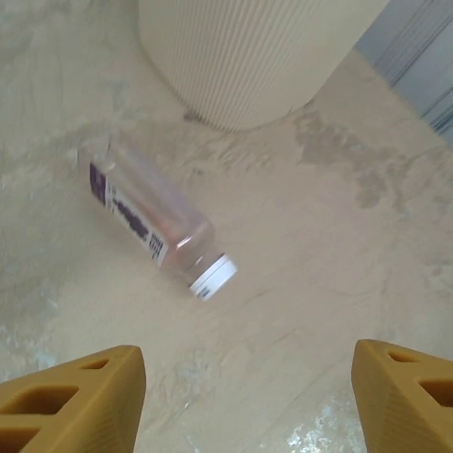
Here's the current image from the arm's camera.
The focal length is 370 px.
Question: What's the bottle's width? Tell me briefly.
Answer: I'd say 2.1 in.

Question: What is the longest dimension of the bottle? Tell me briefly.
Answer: It measures roughly 5.5 in.

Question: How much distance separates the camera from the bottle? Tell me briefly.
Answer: Depth: 11.1 in.

